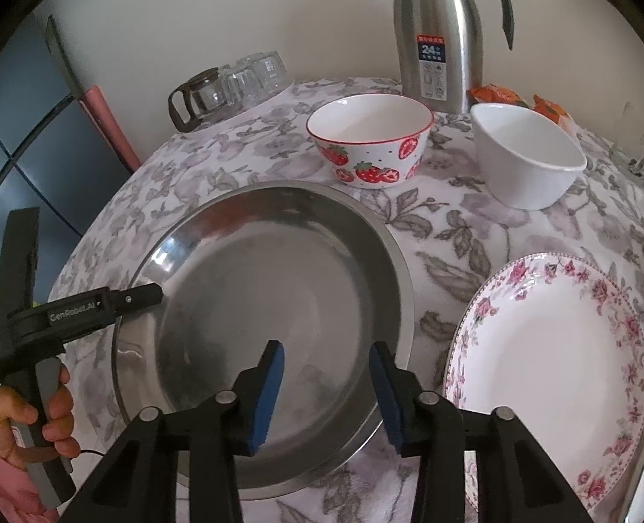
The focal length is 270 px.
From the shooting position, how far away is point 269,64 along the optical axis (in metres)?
0.413

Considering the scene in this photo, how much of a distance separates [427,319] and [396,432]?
10.3cm

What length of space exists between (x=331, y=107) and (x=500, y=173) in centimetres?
17.4

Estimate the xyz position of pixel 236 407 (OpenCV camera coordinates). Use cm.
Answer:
(-2.7, 4.5, 7.0)

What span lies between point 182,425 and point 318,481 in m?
0.102

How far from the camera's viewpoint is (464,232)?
0.186 metres

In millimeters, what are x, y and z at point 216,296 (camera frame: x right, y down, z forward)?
(-87, 28, 206)

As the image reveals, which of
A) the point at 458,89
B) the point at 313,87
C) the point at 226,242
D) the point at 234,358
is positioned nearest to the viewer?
the point at 234,358

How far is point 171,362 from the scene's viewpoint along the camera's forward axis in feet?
0.585

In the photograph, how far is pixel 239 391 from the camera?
79mm

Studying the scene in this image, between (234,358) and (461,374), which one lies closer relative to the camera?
(461,374)

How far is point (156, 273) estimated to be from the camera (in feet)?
0.691

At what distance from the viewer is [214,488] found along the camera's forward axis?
0.039m

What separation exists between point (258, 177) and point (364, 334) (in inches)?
8.29

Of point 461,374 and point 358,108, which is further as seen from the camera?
point 358,108

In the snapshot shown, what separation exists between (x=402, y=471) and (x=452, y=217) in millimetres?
186

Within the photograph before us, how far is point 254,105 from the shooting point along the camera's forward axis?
43.1 centimetres

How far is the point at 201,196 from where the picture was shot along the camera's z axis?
29.9 cm

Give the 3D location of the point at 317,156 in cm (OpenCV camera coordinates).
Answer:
(-0.5, -12.0, 28.5)

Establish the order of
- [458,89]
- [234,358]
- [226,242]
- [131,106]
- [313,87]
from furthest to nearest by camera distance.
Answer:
[131,106]
[313,87]
[458,89]
[226,242]
[234,358]

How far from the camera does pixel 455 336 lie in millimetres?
120

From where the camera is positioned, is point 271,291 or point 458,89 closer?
point 271,291

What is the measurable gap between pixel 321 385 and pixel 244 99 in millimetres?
489
